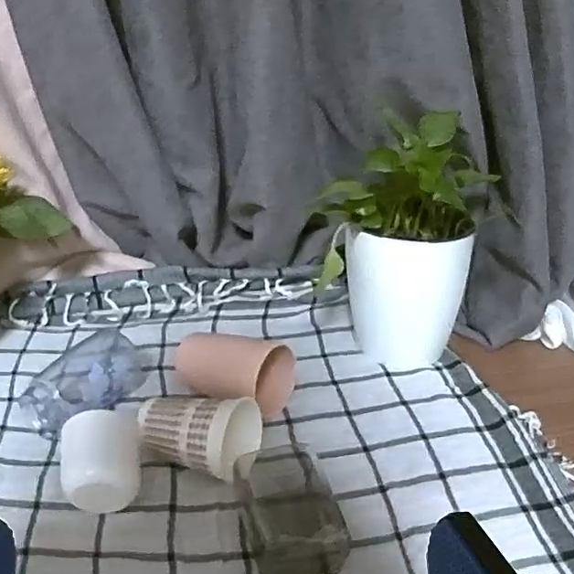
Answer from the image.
Prompt: open gripper how much for the white cup? In centimetres, please.
Response: 6.6 centimeters

